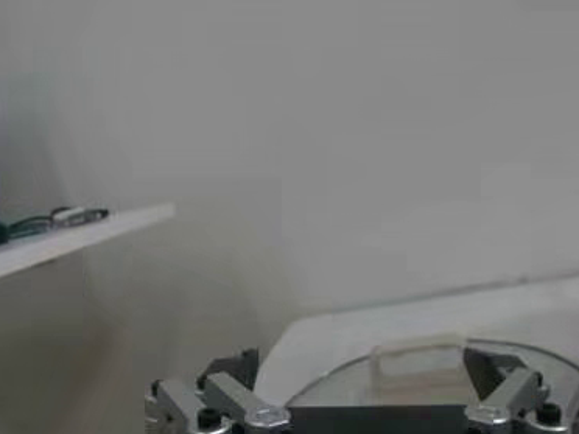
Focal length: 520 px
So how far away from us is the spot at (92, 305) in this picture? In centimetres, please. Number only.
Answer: 89.2
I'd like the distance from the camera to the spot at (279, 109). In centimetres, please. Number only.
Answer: 75.0
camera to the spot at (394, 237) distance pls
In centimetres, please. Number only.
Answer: 73.7
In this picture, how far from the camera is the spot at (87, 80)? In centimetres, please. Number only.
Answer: 82.2
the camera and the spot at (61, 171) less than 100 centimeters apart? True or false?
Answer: True.
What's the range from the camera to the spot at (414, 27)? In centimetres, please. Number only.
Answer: 68.1
